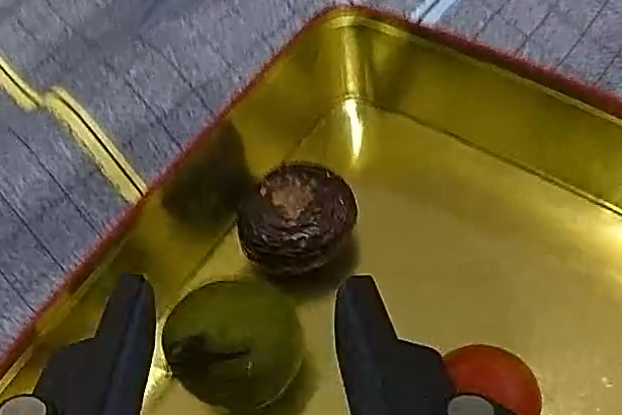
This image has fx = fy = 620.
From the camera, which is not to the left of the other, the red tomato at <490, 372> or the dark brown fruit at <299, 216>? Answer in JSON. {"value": "the red tomato"}
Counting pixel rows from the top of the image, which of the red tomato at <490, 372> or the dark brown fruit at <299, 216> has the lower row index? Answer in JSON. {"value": "the dark brown fruit"}
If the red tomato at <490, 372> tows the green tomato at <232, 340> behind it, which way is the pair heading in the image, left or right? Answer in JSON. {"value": "right"}
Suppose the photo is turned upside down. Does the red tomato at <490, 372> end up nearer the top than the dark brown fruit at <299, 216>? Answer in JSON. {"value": "yes"}
